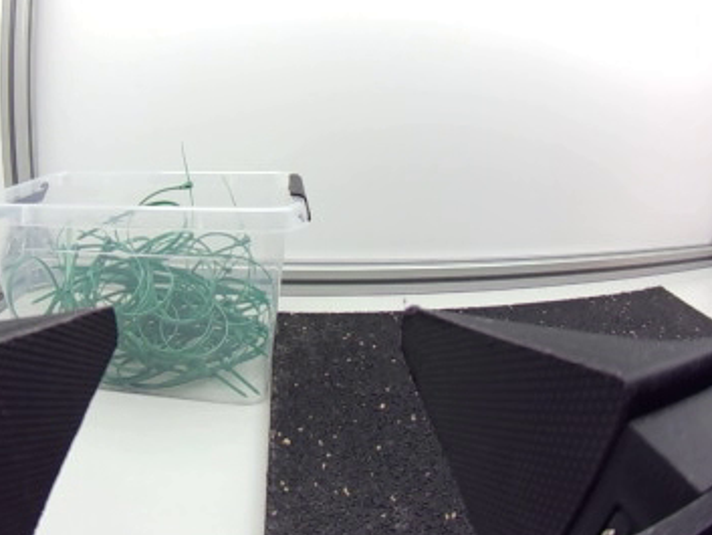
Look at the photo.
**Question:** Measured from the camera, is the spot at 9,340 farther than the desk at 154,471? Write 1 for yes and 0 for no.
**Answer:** 0

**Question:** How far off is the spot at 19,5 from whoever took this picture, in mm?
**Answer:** around 403 mm

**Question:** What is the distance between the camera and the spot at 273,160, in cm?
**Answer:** around 59.1 cm

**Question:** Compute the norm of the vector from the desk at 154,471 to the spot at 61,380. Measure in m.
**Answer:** around 0.253 m

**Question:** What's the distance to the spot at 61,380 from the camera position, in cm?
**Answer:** around 7.2 cm

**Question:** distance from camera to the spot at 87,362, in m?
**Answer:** around 0.082 m

